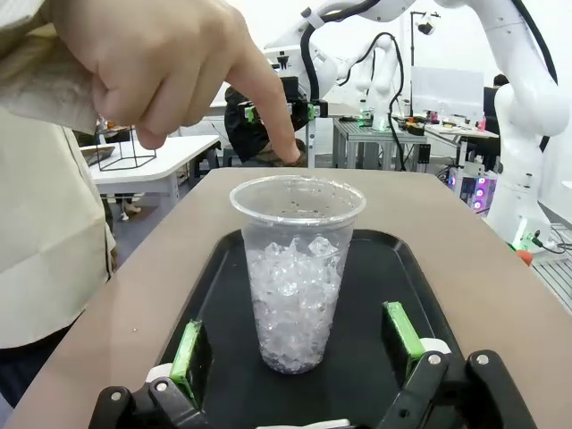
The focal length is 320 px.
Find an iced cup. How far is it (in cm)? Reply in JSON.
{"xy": [298, 228], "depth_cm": 18.8}
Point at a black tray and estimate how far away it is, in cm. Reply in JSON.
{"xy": [352, 386], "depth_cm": 24.2}
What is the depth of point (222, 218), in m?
0.55
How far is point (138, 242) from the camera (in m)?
2.28
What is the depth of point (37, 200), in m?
0.31
